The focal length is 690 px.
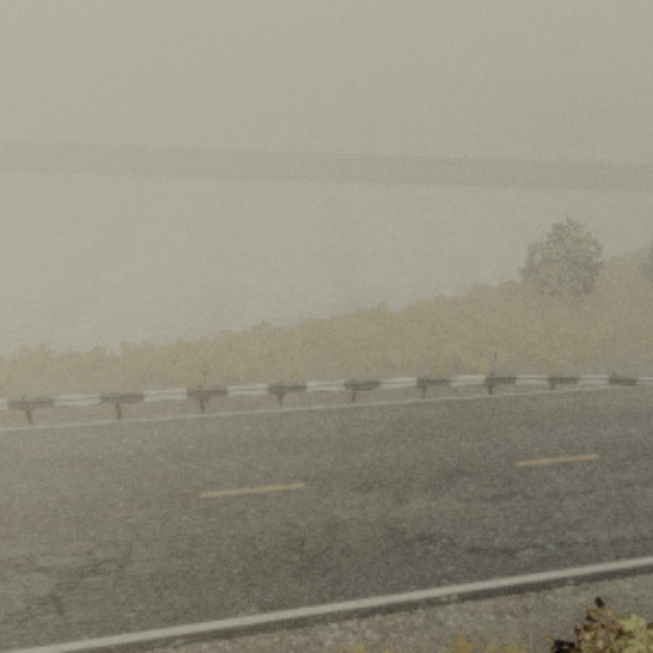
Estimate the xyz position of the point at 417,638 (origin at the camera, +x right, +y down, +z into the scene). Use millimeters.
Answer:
(1665, 5695, 12267)

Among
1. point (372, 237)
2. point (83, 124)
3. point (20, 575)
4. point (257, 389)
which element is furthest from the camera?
point (83, 124)

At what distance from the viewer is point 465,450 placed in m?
17.2

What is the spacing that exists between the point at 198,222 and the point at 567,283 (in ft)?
64.3

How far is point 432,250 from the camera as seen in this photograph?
34.2m

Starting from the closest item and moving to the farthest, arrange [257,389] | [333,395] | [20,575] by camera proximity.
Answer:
[20,575] → [257,389] → [333,395]

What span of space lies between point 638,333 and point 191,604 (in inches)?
701

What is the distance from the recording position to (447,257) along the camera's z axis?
3329cm

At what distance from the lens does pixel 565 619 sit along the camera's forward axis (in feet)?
40.6

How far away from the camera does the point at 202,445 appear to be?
1783 centimetres

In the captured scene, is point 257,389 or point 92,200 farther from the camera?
point 92,200

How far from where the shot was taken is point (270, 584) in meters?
13.5

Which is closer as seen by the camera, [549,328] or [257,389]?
[257,389]

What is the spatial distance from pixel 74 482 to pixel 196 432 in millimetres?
2982

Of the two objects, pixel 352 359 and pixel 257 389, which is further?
pixel 352 359
